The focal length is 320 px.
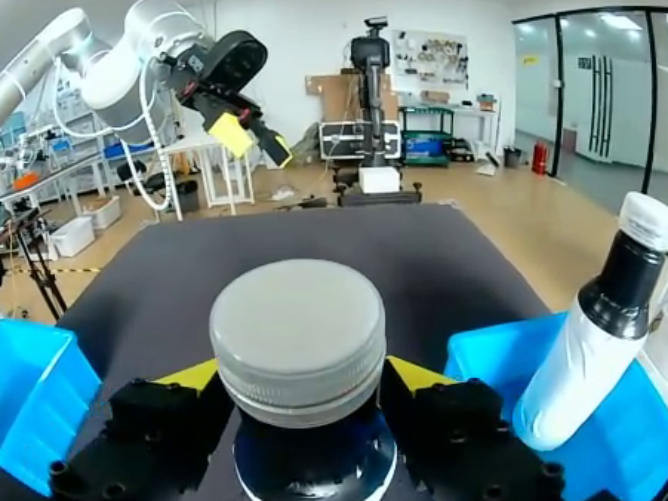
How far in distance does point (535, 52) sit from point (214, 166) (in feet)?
14.560

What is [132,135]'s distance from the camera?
418 mm

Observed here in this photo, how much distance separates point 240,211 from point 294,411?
8.956ft

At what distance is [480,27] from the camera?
127.49 inches

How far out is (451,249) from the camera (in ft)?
1.546

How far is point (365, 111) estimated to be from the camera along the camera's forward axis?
2251 mm

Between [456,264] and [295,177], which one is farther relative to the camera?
[295,177]

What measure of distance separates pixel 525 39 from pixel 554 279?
378.6 cm

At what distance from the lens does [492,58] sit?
11.371ft

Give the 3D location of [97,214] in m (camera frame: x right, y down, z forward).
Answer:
(-2.218, -0.345, 2.319)

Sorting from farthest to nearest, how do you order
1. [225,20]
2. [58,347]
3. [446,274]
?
[225,20] → [446,274] → [58,347]

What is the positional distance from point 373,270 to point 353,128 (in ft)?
10.261

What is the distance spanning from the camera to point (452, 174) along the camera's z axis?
336.8 cm

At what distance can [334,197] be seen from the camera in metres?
2.749

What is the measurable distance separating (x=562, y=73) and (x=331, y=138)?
3138 mm

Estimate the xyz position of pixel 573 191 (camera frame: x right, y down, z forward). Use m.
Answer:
(2.871, -0.693, 2.887)

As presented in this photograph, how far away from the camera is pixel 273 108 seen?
145.99 inches

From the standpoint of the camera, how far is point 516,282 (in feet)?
1.264

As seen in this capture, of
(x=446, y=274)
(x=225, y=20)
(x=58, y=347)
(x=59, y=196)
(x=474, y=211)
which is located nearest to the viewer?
(x=58, y=347)

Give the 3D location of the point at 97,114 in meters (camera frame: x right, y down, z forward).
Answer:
(-0.356, -0.207, 0.341)

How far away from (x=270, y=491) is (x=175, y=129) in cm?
442.9

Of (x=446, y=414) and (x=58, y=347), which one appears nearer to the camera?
(x=446, y=414)

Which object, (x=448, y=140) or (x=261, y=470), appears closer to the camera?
(x=261, y=470)
